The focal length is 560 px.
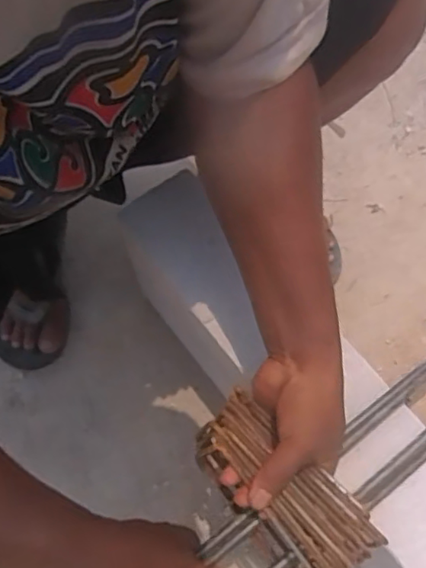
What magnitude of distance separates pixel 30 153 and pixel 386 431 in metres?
0.394

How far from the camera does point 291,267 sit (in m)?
0.409

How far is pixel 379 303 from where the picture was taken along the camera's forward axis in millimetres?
807

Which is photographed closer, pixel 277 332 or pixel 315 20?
pixel 315 20

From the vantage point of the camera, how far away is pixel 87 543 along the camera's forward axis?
36.6 cm

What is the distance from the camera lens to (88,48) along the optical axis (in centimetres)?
31.2

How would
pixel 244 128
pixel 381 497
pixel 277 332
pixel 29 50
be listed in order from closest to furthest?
pixel 29 50 → pixel 244 128 → pixel 277 332 → pixel 381 497

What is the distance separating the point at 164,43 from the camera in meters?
0.345

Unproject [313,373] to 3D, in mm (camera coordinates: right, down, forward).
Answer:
(76, 68, 421)

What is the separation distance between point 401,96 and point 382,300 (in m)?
0.396

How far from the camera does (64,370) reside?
778 millimetres

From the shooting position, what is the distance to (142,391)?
29.90 inches

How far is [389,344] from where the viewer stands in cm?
77.7

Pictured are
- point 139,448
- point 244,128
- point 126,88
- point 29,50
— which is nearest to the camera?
point 29,50

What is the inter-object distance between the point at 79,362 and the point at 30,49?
546mm

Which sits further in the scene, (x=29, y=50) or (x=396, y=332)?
(x=396, y=332)

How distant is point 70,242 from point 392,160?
0.531 meters

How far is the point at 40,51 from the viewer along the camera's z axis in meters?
0.297

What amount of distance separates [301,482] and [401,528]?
115mm

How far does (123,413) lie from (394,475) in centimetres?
38.2

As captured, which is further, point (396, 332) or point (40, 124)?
point (396, 332)

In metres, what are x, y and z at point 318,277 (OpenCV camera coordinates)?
(0.079, -0.004, 0.417)

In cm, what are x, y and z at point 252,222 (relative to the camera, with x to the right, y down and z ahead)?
(2.9, -4.4, 41.0)
